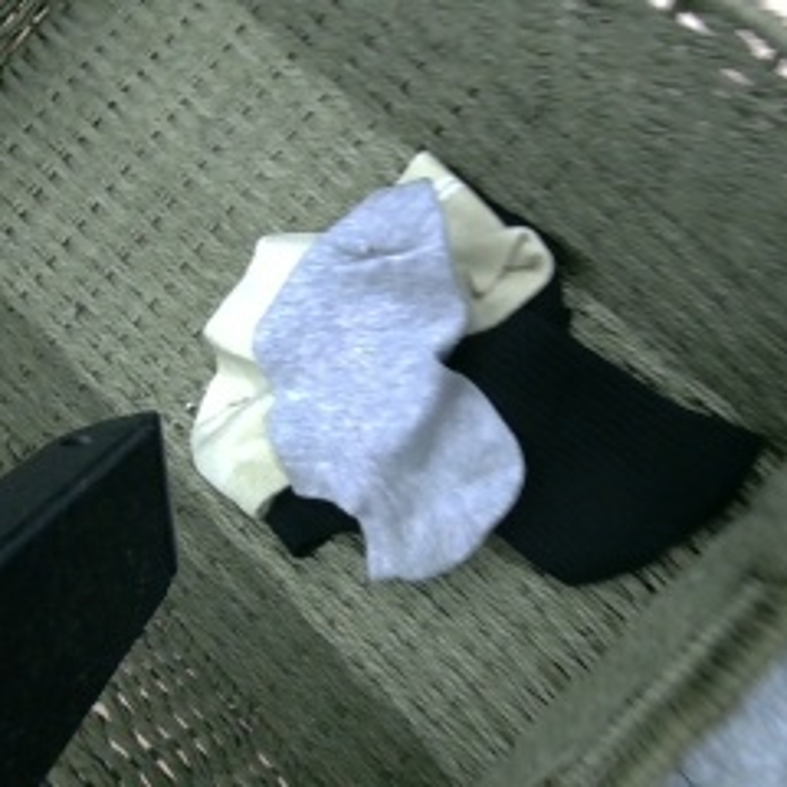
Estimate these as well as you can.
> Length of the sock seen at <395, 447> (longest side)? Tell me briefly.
Looks like 116 mm.
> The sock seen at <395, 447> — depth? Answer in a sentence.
It's about 225 mm away.
